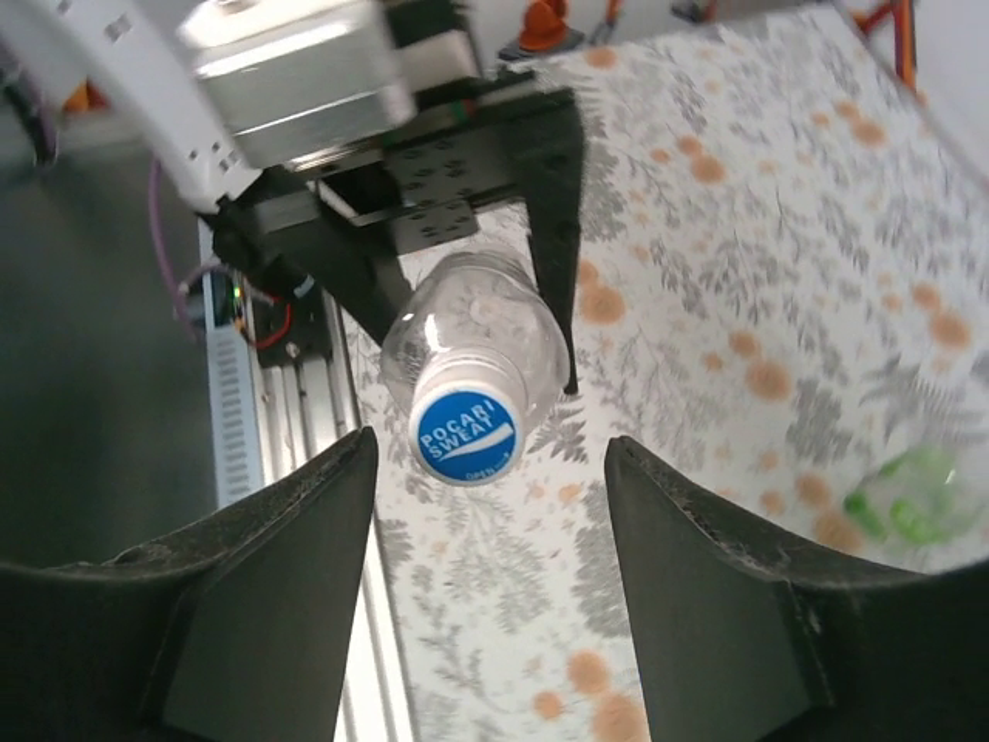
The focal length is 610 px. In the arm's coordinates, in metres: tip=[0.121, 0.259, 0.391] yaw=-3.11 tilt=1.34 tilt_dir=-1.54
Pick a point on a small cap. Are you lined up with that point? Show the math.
Small cap: at (469, 402)
Going straight down, the gripper lands at: (490, 446)
Offset right in the picture ~ -0.005 m
Offset up in the picture ~ 0.008 m
Picture right, in the arm's axes = (cos(yaw), sin(yaw)) = (cos(-3.11), sin(-3.11)) = (-1.000, -0.032)
Picture up, in the arm's axes = (-sin(yaw), cos(yaw)) = (0.032, -1.000)
Move = offset right * picture right + offset up * picture up = -0.005 * (-1.000, -0.032) + 0.008 * (0.032, -1.000) = (0.005, -0.008) m
New position = tip + move = (0.121, 0.259) + (0.005, -0.008) = (0.126, 0.251) m
Length of the move = sqrt(0.005**2 + (-0.008)**2) = 0.009 m
Lined up (within 0.02 m)? 0.009 < 0.02, so yes
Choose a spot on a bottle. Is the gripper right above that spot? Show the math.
Bottle: at (475, 362)
Going straight down, the gripper lands at: (490, 446)
Offset right in the picture ~ -0.004 m
Offset up in the picture ~ 0.022 m
Picture right, in the arm's axes = (cos(yaw), sin(yaw)) = (cos(-3.11), sin(-3.11)) = (-1.000, -0.032)
Picture up, in the arm's axes = (-sin(yaw), cos(yaw)) = (0.032, -1.000)
Move = offset right * picture right + offset up * picture up = -0.004 * (-1.000, -0.032) + 0.022 * (0.032, -1.000) = (0.005, -0.022) m
New position = tip + move = (0.121, 0.259) + (0.005, -0.022) = (0.126, 0.237) m
Length of the move = sqrt(0.005**2 + (-0.022)**2) = 0.023 m
Lined up (within 0.02 m)? 0.023 >= 0.02, so no
